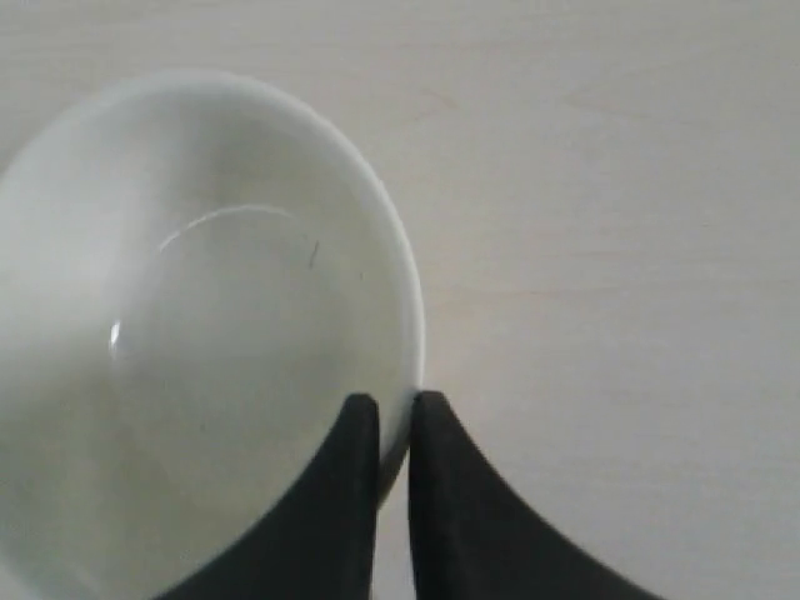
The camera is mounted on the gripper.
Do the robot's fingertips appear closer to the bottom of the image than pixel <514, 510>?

no

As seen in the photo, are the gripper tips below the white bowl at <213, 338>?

yes

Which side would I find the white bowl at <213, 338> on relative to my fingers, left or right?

left

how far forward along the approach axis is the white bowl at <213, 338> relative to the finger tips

around 0.059m

